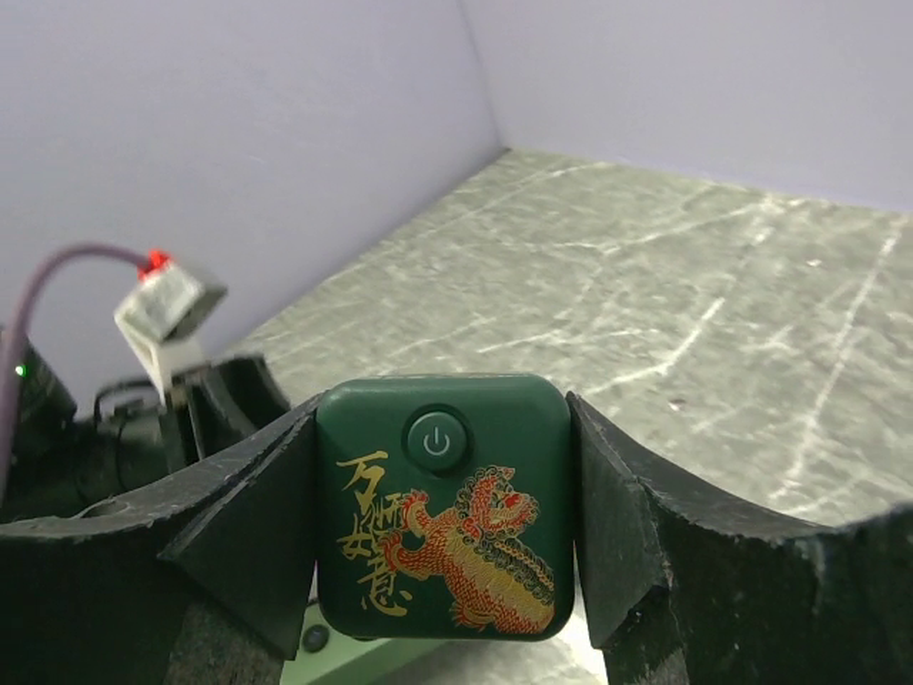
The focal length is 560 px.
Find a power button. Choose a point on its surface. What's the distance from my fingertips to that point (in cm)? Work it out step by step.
Where the fingertips would meet: pixel (446, 409), depth: about 14.9 cm
Power button: pixel (435, 441), depth: about 11.9 cm
Forward = object depth - fingertip depth = 11.9 - 14.9 = -3.0 cm
Right of the fingertips: about -0.1 cm
Down from the fingertips: about 0.3 cm
Straight-line distance = sqrt(forward^2 + right^2 + down^2) = sqrt((-3.0)^2 + (-0.1)^2 + 0.3^2) = 3.0 cm
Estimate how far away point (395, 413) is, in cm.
12.2
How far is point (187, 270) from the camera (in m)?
0.305
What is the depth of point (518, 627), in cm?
11.6
